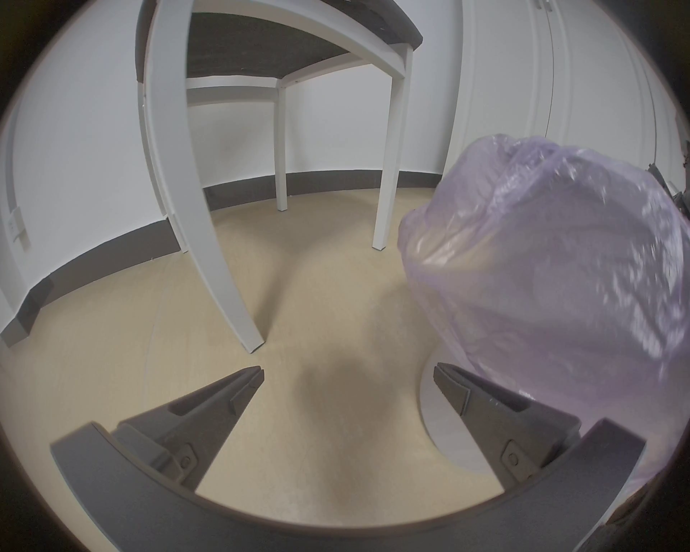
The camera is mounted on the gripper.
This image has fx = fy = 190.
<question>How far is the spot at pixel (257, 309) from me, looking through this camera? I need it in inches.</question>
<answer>10.8 inches.</answer>
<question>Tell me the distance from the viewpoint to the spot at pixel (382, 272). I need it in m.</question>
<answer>0.361 meters.</answer>
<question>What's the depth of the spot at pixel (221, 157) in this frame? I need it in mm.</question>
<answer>510 millimeters.</answer>
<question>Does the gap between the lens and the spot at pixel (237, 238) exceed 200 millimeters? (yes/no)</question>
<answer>Yes.</answer>
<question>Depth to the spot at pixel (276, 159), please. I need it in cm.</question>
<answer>48.1 centimeters.</answer>
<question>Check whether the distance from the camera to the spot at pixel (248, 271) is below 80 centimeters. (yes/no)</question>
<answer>Yes.</answer>
